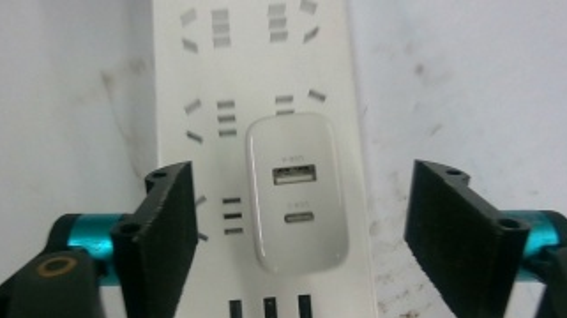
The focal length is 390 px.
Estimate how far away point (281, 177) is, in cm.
16.2
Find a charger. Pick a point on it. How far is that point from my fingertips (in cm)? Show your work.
Where the fingertips would meet: at (301, 234), depth: about 11.2 cm
Charger: at (297, 195), depth: about 16.0 cm
Ahead = object depth - fingertip depth = 16.0 - 11.2 = 4.8 cm
Right of the fingertips: about 0.2 cm
Down from the fingertips: about -1.3 cm
Distance = sqrt(ahead^2 + right^2 + down^2) = sqrt(4.8^2 + 0.2^2 + (-1.3)^2) = 5.0 cm
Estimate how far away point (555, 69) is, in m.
0.193
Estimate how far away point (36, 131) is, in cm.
19.9
